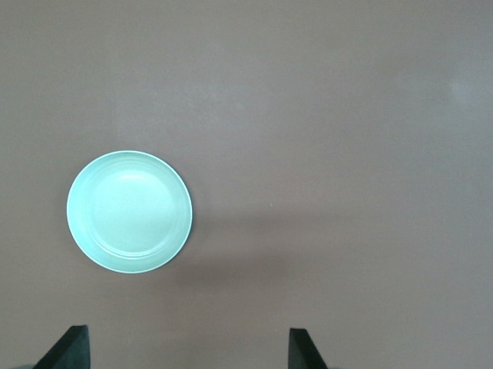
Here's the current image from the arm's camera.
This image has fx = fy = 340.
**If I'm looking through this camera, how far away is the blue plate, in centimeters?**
The camera is 55.8cm from the blue plate.

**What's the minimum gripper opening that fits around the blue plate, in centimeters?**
Best guess: 19.8cm.

